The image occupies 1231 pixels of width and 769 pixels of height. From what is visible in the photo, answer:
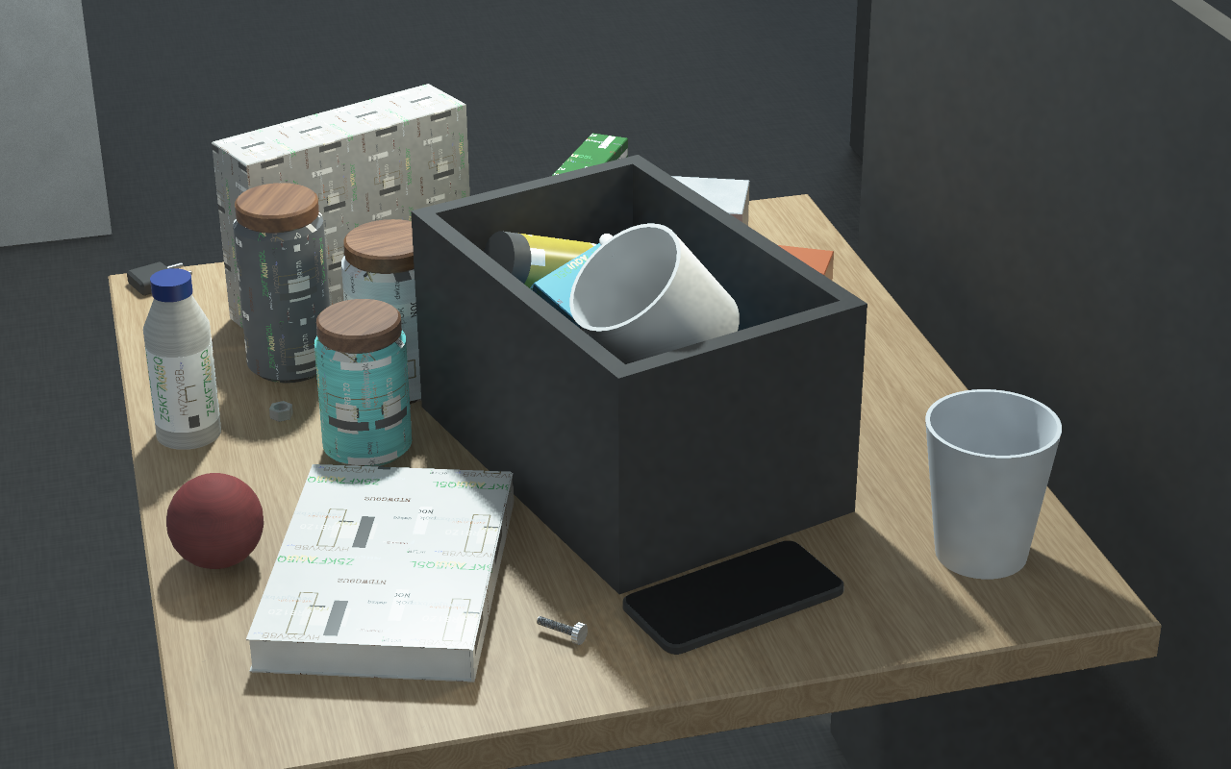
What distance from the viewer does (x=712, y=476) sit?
1.480m

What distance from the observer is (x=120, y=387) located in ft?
10.111

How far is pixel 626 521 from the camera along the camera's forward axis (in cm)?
145.6

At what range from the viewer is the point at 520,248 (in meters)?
1.611

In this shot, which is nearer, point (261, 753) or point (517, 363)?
point (261, 753)

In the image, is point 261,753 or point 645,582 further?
point 645,582

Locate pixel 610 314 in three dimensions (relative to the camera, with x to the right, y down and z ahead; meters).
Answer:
(-0.004, -0.049, 1.525)

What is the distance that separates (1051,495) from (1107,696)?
0.650ft

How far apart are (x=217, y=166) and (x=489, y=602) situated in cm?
50.0

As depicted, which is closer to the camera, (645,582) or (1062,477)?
(645,582)

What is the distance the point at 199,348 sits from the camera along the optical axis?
161.8 cm

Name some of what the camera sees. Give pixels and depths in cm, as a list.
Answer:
- phone (732, 597): 146.5 cm
- jar (281, 279): 168.8 cm

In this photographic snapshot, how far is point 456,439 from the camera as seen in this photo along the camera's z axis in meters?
1.662

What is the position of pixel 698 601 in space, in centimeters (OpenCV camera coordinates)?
(5.6, 14.6, 146.1)

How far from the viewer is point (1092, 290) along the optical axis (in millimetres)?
1617

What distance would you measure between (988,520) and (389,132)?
0.621 m

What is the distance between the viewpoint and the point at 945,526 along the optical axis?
1.488m

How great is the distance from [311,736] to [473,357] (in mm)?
351
